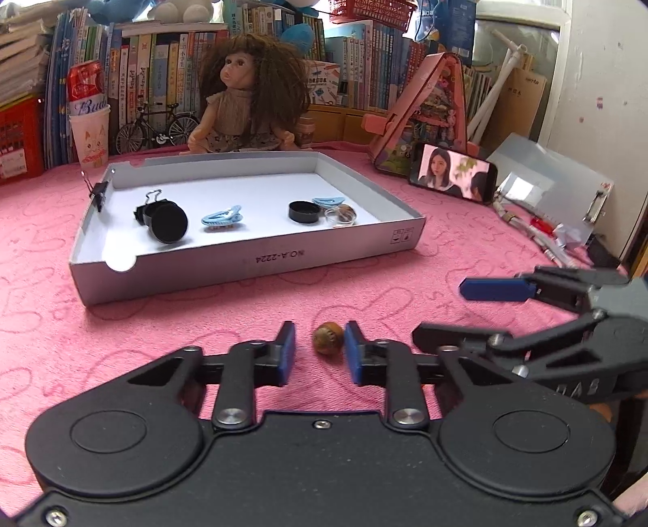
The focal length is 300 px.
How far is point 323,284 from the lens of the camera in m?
0.227

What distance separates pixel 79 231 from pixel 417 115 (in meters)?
0.507

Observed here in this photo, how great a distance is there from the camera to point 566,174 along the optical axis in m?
0.507

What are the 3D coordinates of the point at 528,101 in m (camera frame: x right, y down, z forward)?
(0.550, -0.411, 0.586)

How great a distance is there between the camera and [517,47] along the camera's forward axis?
0.556 metres

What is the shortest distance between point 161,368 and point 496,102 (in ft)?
3.095

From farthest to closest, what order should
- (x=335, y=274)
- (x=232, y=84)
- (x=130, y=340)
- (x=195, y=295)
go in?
(x=232, y=84)
(x=335, y=274)
(x=195, y=295)
(x=130, y=340)

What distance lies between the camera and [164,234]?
22.2cm

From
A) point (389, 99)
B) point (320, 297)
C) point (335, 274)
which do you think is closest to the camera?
point (320, 297)

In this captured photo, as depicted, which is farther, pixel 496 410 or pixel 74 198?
pixel 74 198

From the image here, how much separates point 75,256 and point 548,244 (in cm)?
54.1

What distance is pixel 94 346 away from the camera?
0.136 m

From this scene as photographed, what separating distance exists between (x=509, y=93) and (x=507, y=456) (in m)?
0.911

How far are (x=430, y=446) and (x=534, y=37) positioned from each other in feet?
3.207

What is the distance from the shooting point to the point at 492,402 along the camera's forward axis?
0.058m

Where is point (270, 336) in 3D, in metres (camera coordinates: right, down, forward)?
(-0.031, 0.048, 0.175)

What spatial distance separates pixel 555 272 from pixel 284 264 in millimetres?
206

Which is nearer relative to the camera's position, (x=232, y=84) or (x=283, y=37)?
(x=232, y=84)

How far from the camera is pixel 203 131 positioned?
0.406 metres

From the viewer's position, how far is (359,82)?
23.68 inches

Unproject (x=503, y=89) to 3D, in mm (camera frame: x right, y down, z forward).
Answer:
(517, -472, 651)

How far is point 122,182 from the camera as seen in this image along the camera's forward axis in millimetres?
310
